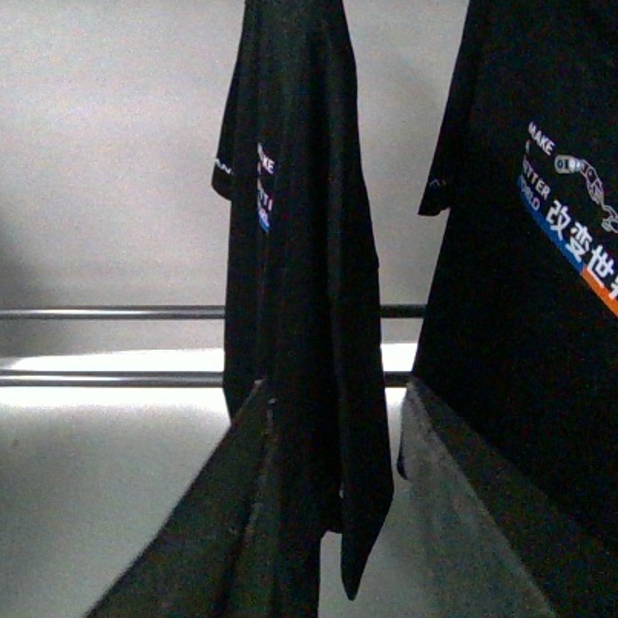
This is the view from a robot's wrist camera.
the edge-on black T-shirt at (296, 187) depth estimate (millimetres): 332
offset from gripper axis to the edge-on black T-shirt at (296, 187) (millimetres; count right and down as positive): (3, 64)
